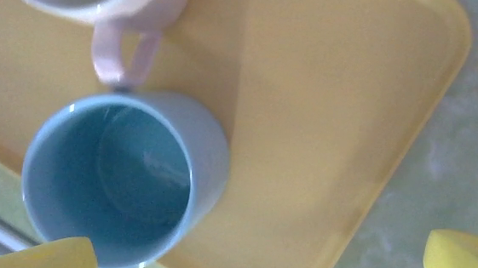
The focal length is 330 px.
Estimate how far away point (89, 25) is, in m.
0.25
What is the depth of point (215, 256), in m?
0.25
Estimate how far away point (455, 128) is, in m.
0.24
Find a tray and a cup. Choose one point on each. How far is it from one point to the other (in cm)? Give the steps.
Tray: at (322, 51), depth ~ 24.0 cm
Cup: at (125, 170), depth ~ 24.7 cm
Gap in the image plane ~ 17.0 cm
Depth gap = 24.7 - 24.0 = 0.7 cm
Straight-line distance = sqrt(gap in the image plane**2 + depth gap**2) = sqrt(17.0**2 + 0.7**2) = 17.0 cm
